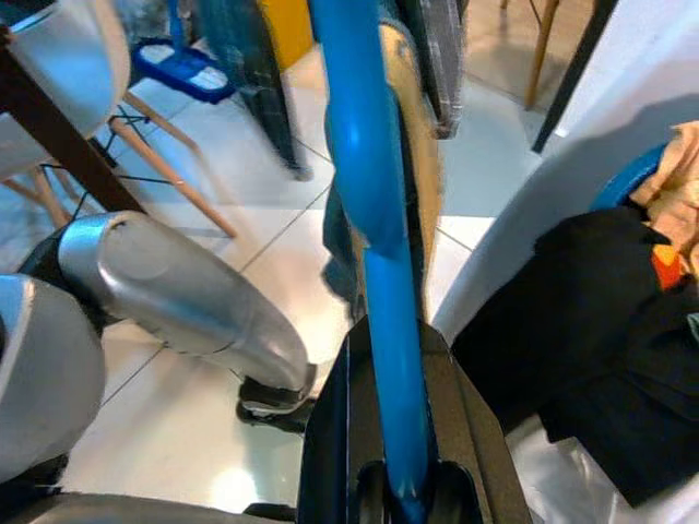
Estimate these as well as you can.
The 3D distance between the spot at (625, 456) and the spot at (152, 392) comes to 958 millimetres.
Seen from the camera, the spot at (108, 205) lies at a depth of 630 millimetres.
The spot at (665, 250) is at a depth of 291 millimetres.
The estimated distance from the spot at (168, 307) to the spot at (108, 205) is 341 millimetres.
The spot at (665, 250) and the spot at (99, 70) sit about 891 millimetres from each other.
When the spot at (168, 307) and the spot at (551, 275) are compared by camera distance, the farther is the spot at (168, 307).
